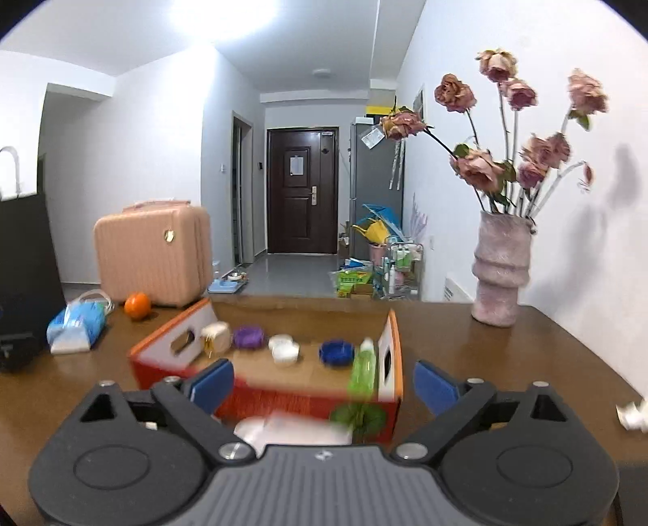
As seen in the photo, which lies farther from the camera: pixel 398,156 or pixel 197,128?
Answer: Pixel 398,156.
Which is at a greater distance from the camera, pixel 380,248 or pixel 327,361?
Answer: Pixel 380,248.
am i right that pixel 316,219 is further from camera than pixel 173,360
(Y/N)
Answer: Y.
